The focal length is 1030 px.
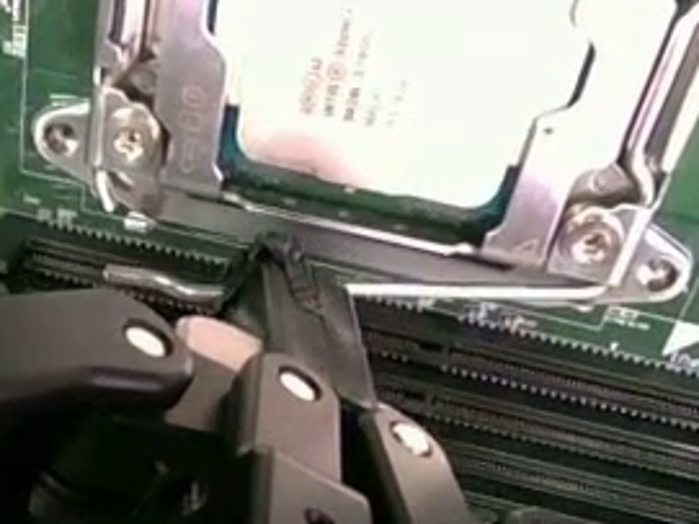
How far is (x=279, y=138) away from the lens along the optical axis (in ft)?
0.49

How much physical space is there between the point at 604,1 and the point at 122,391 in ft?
0.27

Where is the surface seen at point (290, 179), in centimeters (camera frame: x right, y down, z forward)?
(-0.9, -1.2, 15.5)

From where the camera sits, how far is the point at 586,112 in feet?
0.48

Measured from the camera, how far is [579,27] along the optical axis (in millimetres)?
142

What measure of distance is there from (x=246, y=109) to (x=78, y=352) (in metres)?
0.06

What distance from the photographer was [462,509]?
0.12 meters

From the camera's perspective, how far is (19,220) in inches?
6.65

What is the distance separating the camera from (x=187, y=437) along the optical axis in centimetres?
11.1

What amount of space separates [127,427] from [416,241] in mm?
65

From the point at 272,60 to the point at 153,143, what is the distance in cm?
2.3

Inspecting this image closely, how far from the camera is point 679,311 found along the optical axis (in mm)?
168

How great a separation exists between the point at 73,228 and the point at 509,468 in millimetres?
86

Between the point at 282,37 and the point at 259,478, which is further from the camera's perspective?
the point at 282,37

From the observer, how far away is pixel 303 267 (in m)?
0.16

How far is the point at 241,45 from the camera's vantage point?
0.478 ft

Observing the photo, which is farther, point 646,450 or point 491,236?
point 646,450

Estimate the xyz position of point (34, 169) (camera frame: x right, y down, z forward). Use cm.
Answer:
(-5.2, -1.5, 16.6)

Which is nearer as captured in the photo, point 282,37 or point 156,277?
point 282,37

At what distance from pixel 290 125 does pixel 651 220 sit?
0.05 meters

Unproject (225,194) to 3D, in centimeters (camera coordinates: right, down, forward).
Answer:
(-1.9, -1.0, 15.7)

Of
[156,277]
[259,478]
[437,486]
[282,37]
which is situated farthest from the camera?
[156,277]

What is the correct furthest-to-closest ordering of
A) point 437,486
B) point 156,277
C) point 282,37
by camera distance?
1. point 156,277
2. point 282,37
3. point 437,486
